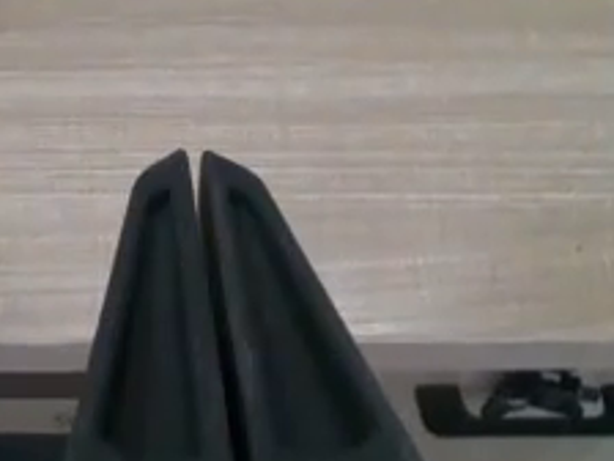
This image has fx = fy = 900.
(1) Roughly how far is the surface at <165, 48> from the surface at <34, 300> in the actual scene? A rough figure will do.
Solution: 14cm
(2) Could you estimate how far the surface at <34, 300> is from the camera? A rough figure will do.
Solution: 33cm
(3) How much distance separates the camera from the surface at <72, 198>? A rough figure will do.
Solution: 36cm
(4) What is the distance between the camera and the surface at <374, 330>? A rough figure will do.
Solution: 36cm
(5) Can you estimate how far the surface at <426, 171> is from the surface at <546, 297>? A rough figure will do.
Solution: 7cm
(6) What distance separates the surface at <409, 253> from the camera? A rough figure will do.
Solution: 38cm
